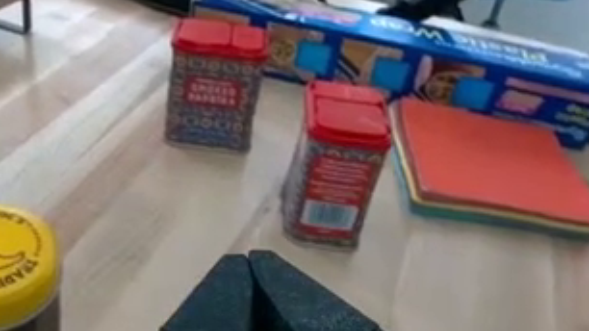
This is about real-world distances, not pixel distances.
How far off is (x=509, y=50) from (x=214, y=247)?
1.101ft

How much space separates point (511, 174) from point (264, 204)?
190mm

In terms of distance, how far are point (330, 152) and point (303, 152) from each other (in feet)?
0.062

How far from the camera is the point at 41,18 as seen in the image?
595 millimetres

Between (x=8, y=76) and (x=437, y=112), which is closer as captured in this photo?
(x=8, y=76)

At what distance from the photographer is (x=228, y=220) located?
399mm

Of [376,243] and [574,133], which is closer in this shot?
[376,243]

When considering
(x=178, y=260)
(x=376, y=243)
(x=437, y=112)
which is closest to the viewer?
(x=178, y=260)

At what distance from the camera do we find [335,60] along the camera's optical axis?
21.90 inches

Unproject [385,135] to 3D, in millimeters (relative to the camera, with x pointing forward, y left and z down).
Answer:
(358, -48, -16)

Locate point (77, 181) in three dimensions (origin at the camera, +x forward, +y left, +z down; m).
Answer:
(0.398, 0.144, 0.011)

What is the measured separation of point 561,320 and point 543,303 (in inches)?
0.52

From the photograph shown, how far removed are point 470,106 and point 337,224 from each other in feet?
0.763

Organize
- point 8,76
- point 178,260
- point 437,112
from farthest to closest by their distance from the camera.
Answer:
point 437,112
point 8,76
point 178,260

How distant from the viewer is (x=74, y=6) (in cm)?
63.3

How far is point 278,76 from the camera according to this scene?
1.880ft

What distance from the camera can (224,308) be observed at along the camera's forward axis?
0.080 m

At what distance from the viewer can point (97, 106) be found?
480mm

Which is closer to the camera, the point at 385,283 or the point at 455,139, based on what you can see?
the point at 385,283

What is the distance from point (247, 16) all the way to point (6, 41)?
0.223m

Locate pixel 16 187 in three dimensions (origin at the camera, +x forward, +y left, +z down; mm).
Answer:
(380, 180, 14)

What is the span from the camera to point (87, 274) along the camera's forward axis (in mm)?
334

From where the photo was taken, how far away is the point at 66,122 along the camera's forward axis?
453 millimetres
